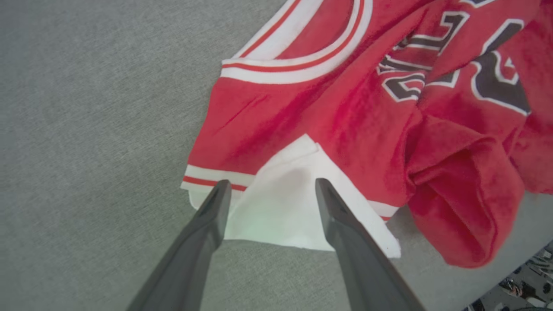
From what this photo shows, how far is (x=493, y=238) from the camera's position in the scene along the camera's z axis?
0.394 ft

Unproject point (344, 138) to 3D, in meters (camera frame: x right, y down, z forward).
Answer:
(0.051, -0.008, 0.157)

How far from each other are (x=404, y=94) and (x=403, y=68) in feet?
0.125

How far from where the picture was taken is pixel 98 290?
0.161 meters

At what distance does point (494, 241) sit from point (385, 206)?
0.063m

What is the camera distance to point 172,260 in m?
0.062

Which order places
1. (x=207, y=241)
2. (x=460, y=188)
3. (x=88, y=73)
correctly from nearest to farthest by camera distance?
(x=207, y=241) < (x=460, y=188) < (x=88, y=73)

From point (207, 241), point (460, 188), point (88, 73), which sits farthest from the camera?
point (88, 73)

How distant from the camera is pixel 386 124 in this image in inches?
5.85

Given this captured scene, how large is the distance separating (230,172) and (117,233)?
0.333 ft

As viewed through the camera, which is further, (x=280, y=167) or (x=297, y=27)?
(x=297, y=27)

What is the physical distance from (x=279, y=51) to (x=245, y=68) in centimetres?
3.4

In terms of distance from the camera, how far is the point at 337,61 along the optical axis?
180 mm

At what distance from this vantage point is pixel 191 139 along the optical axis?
16.9cm

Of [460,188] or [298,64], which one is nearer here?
[460,188]

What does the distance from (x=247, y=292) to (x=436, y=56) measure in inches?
9.69

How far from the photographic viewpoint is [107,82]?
6.56 inches

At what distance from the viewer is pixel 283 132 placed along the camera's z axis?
0.162 metres

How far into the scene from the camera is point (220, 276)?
168 mm

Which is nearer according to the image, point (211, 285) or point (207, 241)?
point (207, 241)

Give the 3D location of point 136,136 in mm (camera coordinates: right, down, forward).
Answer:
(-110, -10, 165)

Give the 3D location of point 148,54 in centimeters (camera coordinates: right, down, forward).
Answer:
(-10.5, -7.9, 17.1)

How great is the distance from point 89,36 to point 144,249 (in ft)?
0.592
